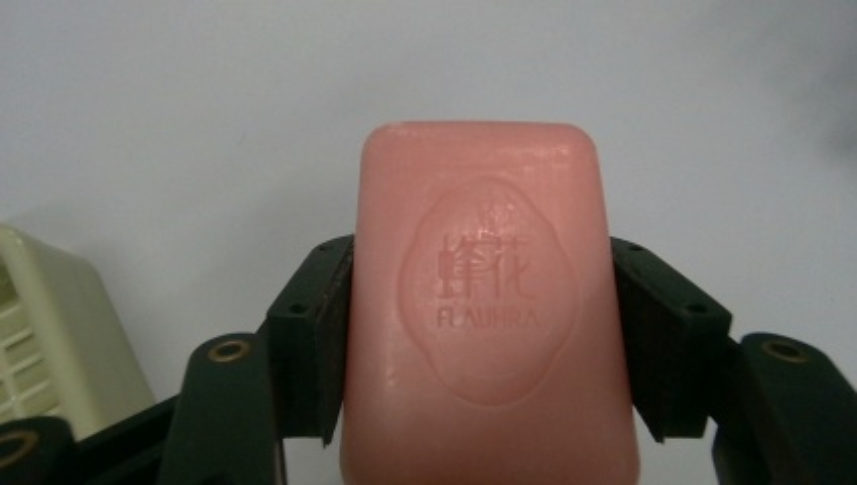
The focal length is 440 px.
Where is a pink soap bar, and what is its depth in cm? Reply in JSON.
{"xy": [490, 395], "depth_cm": 6.6}
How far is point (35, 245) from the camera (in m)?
0.138
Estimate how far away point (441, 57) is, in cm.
21.7
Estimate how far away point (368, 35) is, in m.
0.221
